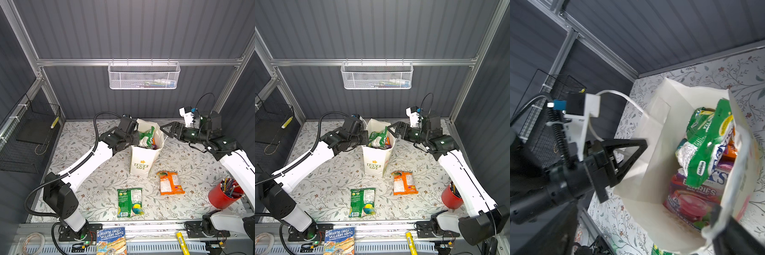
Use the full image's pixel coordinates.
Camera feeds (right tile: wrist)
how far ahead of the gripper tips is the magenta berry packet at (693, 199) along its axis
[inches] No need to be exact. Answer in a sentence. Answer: In the gripper's forward direction, the gap from the tips to the magenta berry packet at (693, 199) measures 5 in.
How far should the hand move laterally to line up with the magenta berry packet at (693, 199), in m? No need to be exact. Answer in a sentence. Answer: The TCP must translate sideways to align with the magenta berry packet at (693, 199), by 0.09 m to the right.
